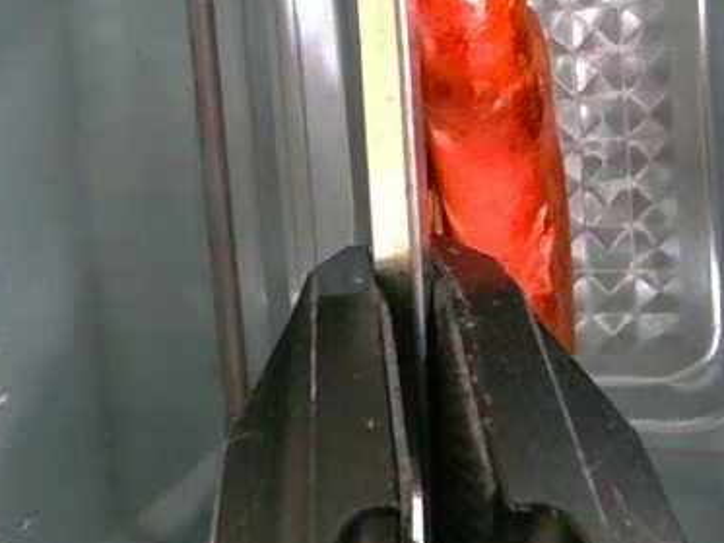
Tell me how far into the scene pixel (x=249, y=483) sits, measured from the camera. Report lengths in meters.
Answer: Around 0.063m.
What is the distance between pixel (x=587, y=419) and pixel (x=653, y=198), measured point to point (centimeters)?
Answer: They're about 25.3cm apart.
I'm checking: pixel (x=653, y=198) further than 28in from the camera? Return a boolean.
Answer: false
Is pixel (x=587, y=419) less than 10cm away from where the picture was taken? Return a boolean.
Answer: true
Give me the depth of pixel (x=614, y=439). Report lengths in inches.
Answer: 2.6in, roughly.
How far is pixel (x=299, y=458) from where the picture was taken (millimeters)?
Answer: It's about 63mm away.
